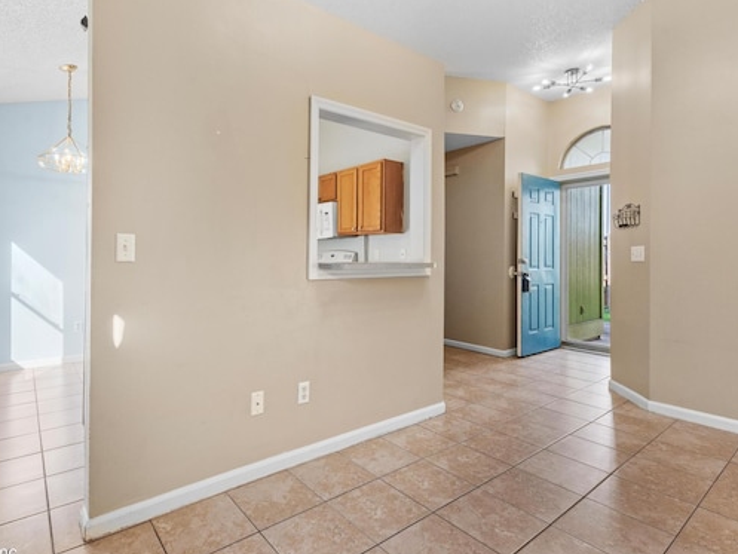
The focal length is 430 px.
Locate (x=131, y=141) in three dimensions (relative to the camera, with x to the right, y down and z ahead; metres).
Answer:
(-1.06, -0.60, 1.78)

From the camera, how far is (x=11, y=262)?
4.05 metres

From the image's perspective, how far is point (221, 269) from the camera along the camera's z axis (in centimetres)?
211

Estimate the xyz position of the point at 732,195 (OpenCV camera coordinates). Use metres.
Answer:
(2.47, -0.57, 3.17)

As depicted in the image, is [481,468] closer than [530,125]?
Yes

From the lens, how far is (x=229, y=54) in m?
2.09

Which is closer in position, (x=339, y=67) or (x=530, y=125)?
(x=339, y=67)

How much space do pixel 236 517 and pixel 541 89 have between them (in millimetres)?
5377

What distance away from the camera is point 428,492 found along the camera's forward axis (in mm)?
2248

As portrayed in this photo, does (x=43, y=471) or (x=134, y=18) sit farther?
(x=43, y=471)

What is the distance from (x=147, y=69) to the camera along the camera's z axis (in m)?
1.81

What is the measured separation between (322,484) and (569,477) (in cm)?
135

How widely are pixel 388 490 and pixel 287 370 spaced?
2.67 ft

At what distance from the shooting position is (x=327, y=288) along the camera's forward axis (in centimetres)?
258

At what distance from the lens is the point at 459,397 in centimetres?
378

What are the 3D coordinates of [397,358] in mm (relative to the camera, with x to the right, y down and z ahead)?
(184, 571, 3044)

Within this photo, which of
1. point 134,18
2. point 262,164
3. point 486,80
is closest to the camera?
point 134,18

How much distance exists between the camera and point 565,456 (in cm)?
274

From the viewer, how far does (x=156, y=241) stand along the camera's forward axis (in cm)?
188

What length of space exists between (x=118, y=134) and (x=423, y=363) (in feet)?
8.07

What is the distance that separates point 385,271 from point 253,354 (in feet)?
3.42

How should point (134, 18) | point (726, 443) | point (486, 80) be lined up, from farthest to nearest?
point (486, 80)
point (726, 443)
point (134, 18)

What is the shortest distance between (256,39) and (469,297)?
4180 mm
